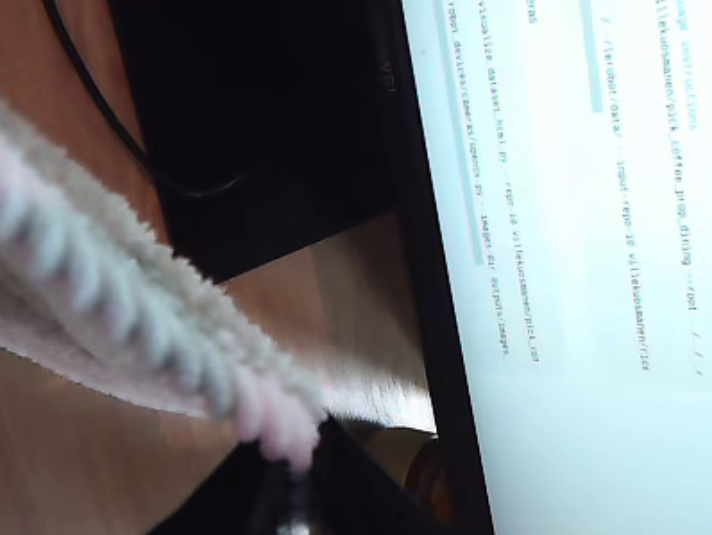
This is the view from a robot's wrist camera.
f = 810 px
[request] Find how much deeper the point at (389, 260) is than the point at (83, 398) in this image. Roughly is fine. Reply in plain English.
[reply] The gap is 15 cm.
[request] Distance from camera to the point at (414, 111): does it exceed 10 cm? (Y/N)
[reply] Y
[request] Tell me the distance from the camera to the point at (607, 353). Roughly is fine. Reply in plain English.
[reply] Somewhere near 29 cm.
